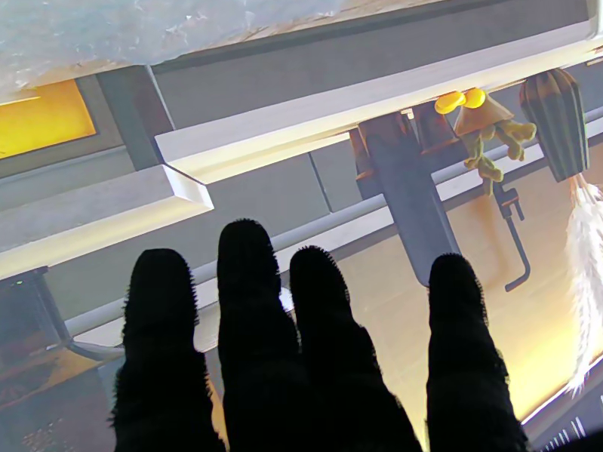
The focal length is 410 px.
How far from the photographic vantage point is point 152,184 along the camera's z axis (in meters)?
0.486

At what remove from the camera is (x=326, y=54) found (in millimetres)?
553

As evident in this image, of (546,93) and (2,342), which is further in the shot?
(546,93)

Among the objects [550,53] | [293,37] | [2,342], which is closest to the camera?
[2,342]

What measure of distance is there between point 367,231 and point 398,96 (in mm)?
198

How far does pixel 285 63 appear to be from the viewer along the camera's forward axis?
1.765 ft

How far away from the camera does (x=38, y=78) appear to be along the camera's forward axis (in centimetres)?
44.3

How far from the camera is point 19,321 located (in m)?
0.445

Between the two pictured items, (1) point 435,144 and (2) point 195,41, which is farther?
(1) point 435,144

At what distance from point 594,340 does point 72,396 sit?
72.5cm

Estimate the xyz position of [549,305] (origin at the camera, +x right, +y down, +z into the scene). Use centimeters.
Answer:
(38.7, 12.4, 59.7)

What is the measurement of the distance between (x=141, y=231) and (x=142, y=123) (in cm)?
12.2

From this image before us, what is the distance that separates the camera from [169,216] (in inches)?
19.15

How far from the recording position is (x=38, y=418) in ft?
1.447

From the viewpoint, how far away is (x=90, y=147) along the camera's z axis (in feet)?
1.565

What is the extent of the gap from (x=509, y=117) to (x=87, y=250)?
60.1 cm

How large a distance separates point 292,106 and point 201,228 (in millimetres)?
191

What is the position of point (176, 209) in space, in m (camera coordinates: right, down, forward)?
(-0.137, -0.019, 0.489)

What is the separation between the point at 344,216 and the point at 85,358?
32.0 cm

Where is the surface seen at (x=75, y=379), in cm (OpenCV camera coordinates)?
(-22.4, 15.5, 45.1)

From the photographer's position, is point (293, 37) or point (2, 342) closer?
point (2, 342)

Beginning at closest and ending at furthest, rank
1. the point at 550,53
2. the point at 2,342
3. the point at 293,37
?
the point at 2,342 < the point at 293,37 < the point at 550,53

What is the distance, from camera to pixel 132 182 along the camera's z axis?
1.582 feet
